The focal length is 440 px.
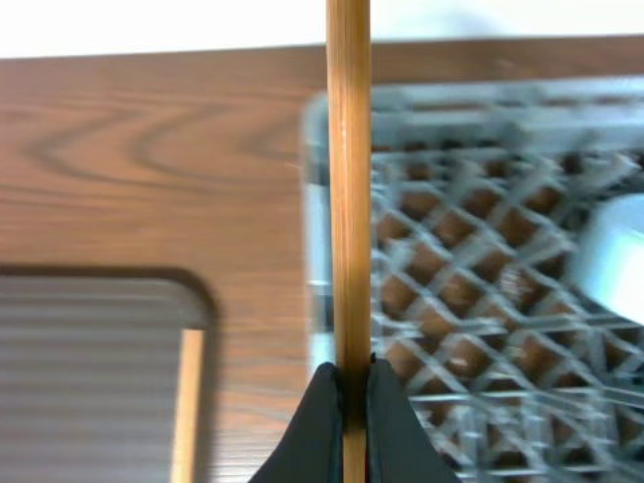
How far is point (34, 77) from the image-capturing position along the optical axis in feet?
1.435

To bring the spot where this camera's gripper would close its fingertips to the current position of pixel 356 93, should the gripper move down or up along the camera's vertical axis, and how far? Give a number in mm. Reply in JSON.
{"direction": "up", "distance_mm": 60}

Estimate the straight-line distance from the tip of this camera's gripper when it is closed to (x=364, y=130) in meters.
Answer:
0.057

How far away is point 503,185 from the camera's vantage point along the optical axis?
0.368 meters

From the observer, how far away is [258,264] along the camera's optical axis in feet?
1.252

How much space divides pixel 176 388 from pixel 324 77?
0.308 meters

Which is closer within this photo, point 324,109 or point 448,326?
point 324,109

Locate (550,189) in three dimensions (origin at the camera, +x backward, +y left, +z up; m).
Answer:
(-0.370, -0.201, 0.045)

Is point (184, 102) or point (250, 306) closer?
point (250, 306)

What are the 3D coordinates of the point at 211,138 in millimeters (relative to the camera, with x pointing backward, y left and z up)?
(-411, 102, 96)

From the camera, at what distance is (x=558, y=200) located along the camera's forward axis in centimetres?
36.7

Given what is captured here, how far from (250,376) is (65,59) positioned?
1.175 feet

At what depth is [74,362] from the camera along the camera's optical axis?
0.370 m

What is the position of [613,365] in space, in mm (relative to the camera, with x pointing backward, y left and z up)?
(-327, -229, -97)

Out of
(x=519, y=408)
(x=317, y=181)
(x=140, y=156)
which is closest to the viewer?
(x=317, y=181)

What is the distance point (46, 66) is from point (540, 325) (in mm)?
517

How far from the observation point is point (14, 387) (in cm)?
36.9

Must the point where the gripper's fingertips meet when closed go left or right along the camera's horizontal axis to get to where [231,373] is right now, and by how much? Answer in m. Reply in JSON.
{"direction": "left", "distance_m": 0.079}

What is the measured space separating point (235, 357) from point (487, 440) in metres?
0.209

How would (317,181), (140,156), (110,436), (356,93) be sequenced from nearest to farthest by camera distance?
(356,93), (317,181), (110,436), (140,156)

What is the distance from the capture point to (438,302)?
34.7 cm

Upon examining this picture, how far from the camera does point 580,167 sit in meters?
0.370

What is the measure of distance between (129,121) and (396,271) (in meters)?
0.287

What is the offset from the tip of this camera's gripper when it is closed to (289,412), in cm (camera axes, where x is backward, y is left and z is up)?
(-25.7, 3.1, -10.3)

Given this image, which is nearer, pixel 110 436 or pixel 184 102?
pixel 110 436

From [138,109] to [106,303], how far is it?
0.185 metres

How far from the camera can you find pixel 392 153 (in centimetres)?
37.2
